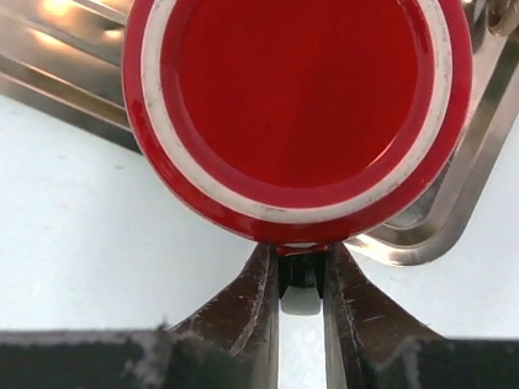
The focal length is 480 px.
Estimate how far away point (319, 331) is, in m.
0.284
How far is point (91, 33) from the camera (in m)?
0.269
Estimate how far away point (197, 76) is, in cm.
10.9
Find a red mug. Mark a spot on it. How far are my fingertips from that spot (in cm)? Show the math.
Where the fingertips would meet: at (303, 249), depth: about 14.9 cm
Red mug: at (297, 63), depth: about 10.9 cm
Forward = object depth - fingertip depth = 10.9 - 14.9 = -4.0 cm
Right of the fingertips: about -0.1 cm
Down from the fingertips: about -4.7 cm
Straight-line distance = sqrt(forward^2 + right^2 + down^2) = sqrt((-4.0)^2 + (-0.1)^2 + (-4.7)^2) = 6.2 cm
